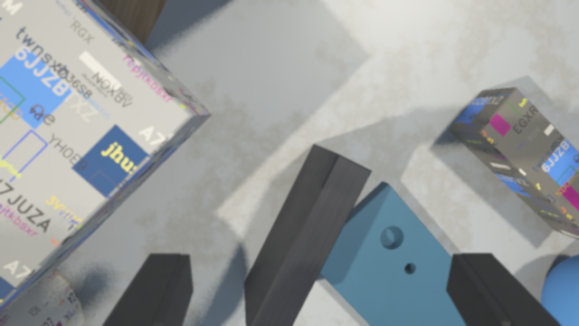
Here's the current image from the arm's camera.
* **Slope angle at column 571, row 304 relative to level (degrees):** 79
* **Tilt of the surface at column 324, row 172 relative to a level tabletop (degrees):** 89
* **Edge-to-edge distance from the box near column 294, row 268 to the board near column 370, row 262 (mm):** 7
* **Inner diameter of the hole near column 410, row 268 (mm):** 7
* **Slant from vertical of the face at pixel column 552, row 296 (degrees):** 13
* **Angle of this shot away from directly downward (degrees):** 11
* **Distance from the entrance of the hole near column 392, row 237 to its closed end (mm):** 7
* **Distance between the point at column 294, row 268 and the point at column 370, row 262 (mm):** 70
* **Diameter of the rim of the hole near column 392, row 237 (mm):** 14
